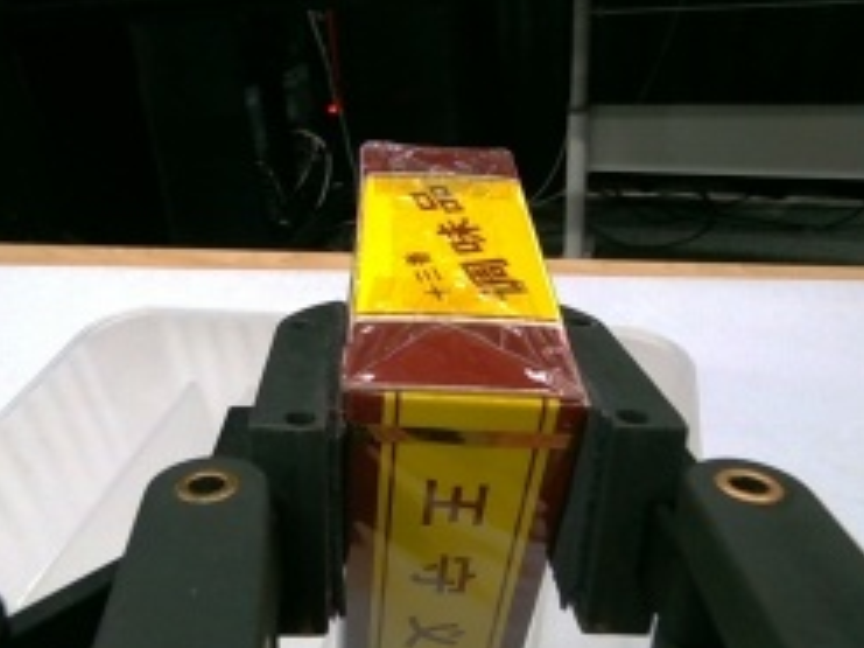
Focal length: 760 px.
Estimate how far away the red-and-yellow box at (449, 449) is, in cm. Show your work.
Physical size ≈ 2.3 cm
Opposite edges: (350, 449), (570, 451)
Apparent size = √((570 − 350)² + (451 − 449)²) = 220 px
Depth = focal length × physical size ÷ apparent size = 760 × 2.3 ÷ 220 = 7.9 cm
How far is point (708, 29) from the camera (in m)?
1.640
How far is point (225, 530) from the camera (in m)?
0.065
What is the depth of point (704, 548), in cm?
6.5
